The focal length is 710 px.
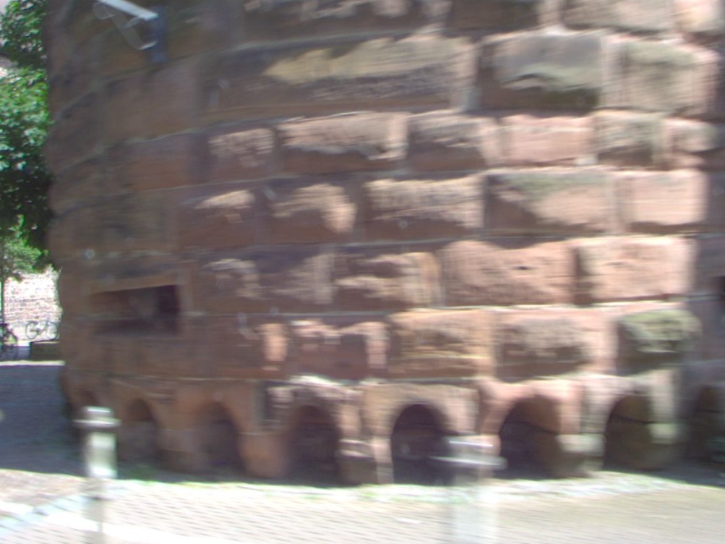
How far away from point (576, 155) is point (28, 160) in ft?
45.5

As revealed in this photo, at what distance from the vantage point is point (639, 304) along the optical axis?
4808mm

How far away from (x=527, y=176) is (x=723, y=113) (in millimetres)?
1731

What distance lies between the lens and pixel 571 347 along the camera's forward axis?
4549mm

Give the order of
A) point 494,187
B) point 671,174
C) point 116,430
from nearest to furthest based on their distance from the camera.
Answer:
1. point 494,187
2. point 671,174
3. point 116,430

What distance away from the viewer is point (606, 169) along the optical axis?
15.6ft

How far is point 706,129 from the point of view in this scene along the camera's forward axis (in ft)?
16.5

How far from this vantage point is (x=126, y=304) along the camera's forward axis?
5.72 m

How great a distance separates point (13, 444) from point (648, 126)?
5.80 meters

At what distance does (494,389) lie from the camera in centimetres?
453

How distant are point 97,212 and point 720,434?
16.3 feet

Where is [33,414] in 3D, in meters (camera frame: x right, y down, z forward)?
(-3.72, 1.55, 7.86)

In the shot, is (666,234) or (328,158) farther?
(666,234)

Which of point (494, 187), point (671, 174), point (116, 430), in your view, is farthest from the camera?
point (116, 430)

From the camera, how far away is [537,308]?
15.1 ft

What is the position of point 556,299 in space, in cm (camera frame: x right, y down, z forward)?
(127, 17, 465)

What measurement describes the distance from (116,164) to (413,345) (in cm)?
266

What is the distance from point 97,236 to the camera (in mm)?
5494

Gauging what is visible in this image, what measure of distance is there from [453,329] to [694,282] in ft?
5.89

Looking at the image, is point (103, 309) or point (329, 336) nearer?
point (329, 336)

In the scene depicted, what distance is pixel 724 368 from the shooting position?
202 inches

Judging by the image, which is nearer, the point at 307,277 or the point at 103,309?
the point at 307,277

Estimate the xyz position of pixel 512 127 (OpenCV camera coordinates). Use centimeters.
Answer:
(96, -88, 462)
